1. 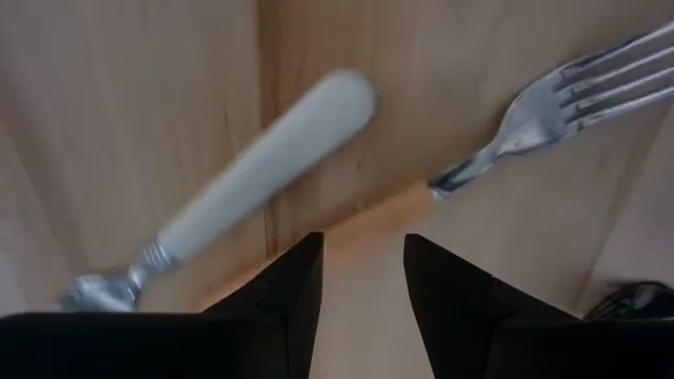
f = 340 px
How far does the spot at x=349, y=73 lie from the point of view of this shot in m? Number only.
0.102
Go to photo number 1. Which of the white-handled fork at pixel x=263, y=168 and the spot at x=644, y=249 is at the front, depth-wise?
white-handled fork at pixel x=263, y=168
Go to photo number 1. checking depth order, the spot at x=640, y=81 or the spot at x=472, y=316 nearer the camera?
spot at x=472, y=316
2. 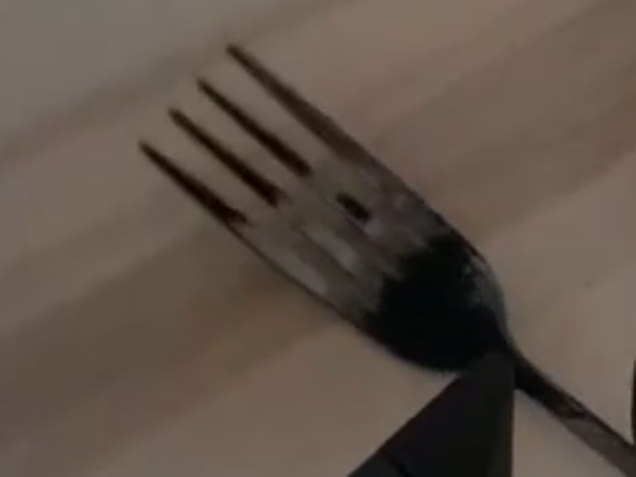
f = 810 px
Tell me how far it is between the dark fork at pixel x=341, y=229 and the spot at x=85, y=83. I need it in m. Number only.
0.046
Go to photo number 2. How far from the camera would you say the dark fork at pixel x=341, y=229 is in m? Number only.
0.142
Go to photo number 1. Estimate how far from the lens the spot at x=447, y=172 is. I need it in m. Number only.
0.118
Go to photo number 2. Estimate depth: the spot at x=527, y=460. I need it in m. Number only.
0.147
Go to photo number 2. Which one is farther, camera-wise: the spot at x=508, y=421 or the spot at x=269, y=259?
spot at x=269, y=259
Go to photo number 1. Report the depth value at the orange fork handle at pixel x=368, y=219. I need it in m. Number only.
0.120
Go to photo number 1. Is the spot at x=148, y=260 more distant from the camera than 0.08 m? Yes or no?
Yes
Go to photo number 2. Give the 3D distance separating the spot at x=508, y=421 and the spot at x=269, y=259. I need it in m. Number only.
0.063
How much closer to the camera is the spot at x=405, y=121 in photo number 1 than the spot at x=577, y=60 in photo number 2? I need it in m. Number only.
0.034
